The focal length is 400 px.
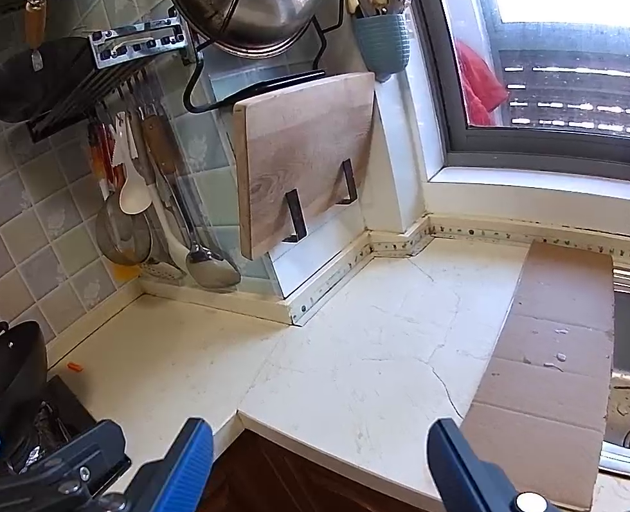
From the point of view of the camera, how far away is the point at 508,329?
1.607ft

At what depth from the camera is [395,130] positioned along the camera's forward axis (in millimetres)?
710

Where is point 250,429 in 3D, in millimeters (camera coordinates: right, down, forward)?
(-90, 236, 501)

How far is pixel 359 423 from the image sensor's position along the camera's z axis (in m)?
0.427

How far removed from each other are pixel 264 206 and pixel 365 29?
353 mm

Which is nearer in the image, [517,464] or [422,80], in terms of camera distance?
[517,464]

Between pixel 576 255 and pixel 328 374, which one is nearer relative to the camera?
pixel 328 374

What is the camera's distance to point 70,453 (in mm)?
106

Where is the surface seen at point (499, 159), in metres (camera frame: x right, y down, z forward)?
(0.395, -0.221, 0.776)

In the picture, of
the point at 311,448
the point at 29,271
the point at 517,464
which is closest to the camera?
the point at 517,464

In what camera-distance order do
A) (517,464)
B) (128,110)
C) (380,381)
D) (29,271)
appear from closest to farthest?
(517,464) < (380,381) < (128,110) < (29,271)

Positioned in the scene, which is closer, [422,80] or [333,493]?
[333,493]

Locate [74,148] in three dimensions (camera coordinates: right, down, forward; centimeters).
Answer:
(-56.1, -27.5, 78.5)

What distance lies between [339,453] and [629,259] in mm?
621

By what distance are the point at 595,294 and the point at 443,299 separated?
0.254 metres

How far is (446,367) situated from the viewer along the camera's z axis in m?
0.471

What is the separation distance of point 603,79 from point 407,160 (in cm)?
47.5

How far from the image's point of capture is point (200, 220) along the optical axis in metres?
0.662

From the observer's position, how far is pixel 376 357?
0.525m

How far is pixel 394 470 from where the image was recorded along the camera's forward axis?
1.169 feet

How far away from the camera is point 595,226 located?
59.9cm

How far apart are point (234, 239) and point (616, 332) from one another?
2.277 ft

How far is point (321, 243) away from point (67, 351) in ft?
2.133
